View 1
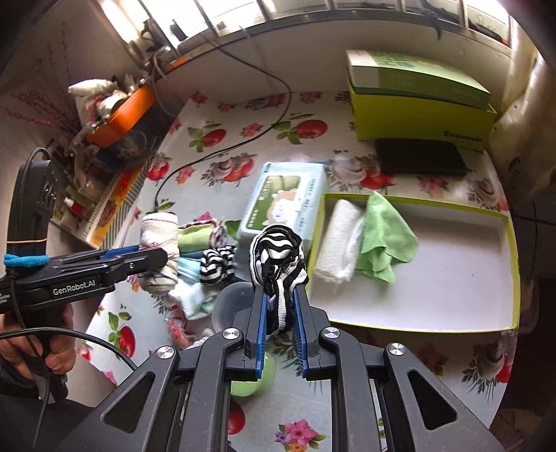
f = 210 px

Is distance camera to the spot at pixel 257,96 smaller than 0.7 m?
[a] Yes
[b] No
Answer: a
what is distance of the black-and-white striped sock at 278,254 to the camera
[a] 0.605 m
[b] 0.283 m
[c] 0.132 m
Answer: c
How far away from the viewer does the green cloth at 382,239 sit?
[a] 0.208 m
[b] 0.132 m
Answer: a
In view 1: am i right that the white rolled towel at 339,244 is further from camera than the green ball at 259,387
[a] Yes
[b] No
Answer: a
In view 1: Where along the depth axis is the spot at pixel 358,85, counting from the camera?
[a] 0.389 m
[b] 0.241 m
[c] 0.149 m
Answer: b
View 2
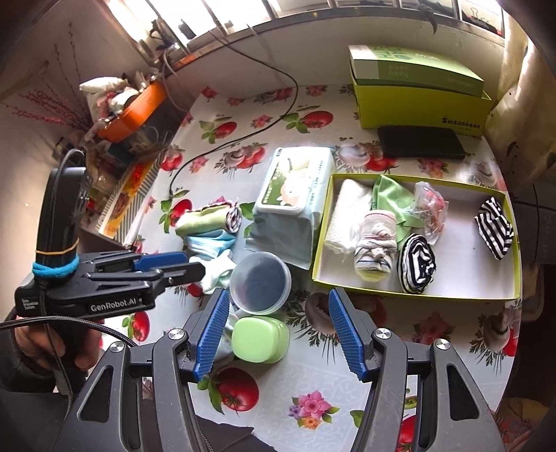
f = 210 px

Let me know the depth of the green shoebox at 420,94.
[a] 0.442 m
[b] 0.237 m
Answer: b
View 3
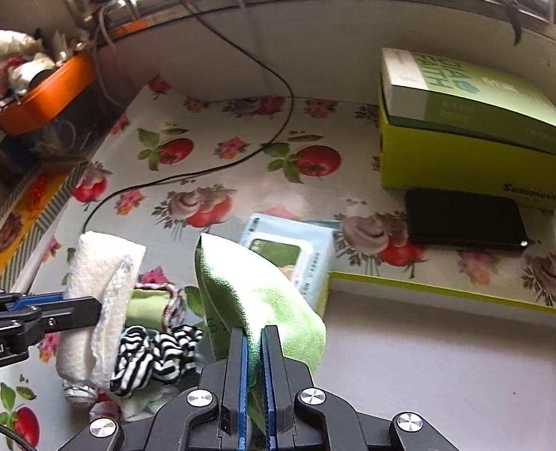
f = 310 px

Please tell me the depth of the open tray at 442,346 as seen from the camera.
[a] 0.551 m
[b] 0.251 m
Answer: b
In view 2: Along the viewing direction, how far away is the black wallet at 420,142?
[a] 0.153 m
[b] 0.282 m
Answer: b
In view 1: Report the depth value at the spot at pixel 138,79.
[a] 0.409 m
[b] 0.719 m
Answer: a
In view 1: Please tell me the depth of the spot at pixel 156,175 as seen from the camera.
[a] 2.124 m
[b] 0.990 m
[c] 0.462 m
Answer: c
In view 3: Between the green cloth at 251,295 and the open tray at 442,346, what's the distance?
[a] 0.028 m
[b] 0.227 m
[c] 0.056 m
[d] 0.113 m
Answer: b
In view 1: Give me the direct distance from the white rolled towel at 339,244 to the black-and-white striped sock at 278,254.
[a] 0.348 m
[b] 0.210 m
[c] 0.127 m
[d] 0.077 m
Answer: c
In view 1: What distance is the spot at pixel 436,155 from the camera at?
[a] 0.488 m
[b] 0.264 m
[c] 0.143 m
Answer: b
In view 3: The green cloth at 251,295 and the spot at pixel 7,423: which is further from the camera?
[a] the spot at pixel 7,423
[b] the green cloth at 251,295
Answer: a
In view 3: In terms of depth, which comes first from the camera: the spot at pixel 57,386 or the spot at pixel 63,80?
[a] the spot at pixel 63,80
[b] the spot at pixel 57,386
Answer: b
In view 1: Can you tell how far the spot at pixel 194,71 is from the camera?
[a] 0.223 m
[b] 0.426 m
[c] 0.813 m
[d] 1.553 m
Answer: b
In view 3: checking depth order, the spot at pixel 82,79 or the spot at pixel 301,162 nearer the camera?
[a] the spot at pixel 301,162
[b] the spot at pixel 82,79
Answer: a
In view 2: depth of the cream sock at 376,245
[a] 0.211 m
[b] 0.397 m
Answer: a
